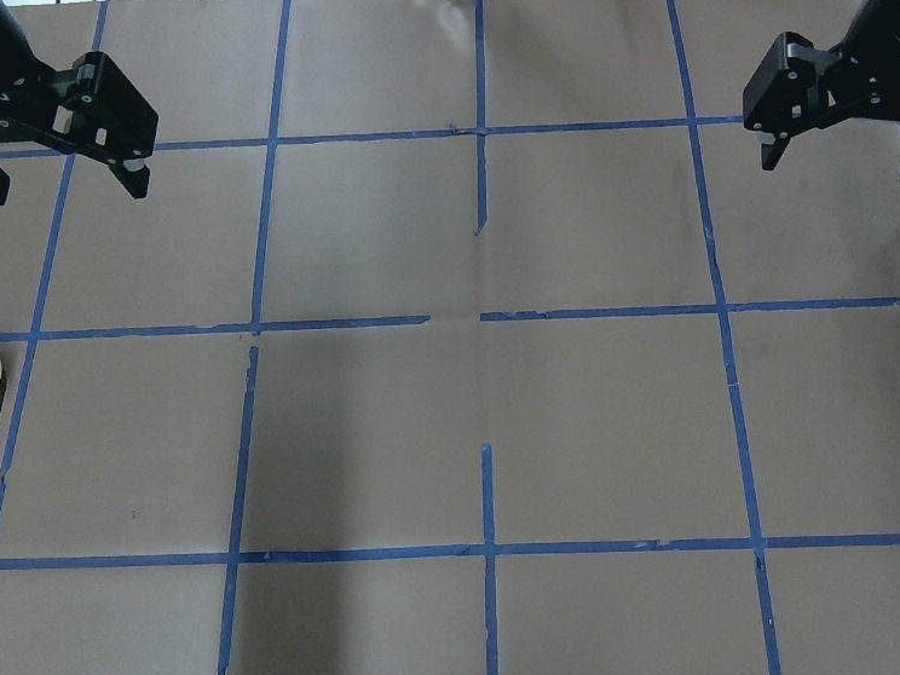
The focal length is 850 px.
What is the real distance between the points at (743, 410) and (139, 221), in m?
0.685
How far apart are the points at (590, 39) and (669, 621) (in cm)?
67.6
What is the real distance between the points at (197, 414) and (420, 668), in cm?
33.6
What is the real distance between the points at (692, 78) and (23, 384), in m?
0.815
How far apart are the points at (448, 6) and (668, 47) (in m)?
0.277
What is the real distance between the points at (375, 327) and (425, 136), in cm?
24.8
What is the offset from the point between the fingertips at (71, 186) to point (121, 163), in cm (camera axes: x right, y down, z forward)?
4.6, -0.7, -3.6
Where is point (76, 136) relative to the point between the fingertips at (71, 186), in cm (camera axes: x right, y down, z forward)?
3.4, -1.6, -6.8
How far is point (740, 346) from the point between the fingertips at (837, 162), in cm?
31.9
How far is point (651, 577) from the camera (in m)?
0.769
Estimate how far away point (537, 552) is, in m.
0.782
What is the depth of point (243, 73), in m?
1.038
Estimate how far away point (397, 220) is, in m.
0.941
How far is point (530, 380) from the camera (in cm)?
85.4
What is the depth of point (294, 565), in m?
0.791
